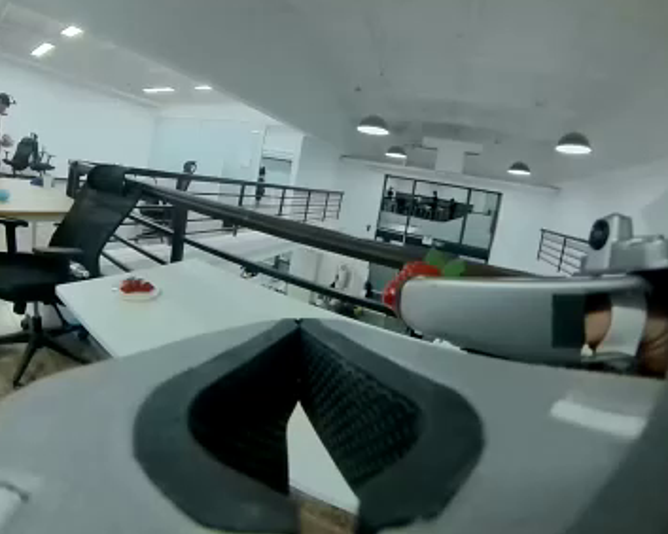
Measured from the camera, is the spot at pixel (70, 222) farther than the spot at pixel (436, 292)? True or false?
True

Which of the spot at pixel (475, 139) and the spot at pixel (93, 252) is the camera farther from? Reply in plain English.
My answer is the spot at pixel (475, 139).

How far into the scene is the spot at pixel (299, 72), counting from the camera? Reply in plain English.
Looks like 12.9 ft.

Which is the more faraway one, the spot at pixel (462, 29) or the spot at pixel (123, 207)? Reply in plain English.
Probably the spot at pixel (462, 29).

Estimate the real-world distance between the spot at pixel (123, 207) and the spot at pixel (475, 139). Reply in plain English.
24.5 ft

